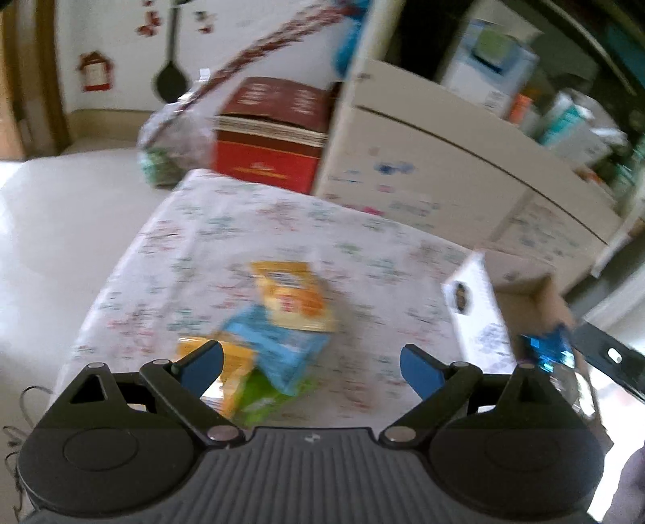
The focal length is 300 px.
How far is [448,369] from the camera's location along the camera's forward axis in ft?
0.33

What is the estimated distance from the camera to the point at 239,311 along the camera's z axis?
0.813ft

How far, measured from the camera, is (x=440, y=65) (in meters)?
0.26

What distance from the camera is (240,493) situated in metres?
0.04

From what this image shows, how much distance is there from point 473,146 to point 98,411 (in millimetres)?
381

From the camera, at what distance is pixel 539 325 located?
0.34 m

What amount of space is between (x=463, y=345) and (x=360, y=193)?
0.22 m

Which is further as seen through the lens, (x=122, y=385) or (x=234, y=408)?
(x=234, y=408)

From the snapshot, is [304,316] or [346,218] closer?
[304,316]

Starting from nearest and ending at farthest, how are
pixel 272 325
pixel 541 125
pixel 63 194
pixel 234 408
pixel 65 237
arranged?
1. pixel 234 408
2. pixel 272 325
3. pixel 541 125
4. pixel 65 237
5. pixel 63 194

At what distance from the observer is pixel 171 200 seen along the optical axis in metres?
0.34

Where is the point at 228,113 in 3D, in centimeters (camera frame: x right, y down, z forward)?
(-15.2, -29.4, 46.5)

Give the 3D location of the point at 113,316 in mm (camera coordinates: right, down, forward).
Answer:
(-187, 37, 235)

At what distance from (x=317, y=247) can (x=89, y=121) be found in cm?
103.9

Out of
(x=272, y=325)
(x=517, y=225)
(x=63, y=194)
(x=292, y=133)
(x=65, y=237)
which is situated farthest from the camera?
(x=63, y=194)

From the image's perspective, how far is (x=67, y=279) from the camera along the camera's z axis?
19.85 inches

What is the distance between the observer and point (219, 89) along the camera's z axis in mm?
592

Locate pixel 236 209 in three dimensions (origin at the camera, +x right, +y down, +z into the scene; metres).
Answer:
(-0.092, -0.081, 0.346)

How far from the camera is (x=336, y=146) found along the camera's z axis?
32.8 centimetres

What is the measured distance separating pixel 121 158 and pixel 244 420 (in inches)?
36.35

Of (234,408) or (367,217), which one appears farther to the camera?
(367,217)

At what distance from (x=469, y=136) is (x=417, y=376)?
288 mm

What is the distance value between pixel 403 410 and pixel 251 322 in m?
0.16
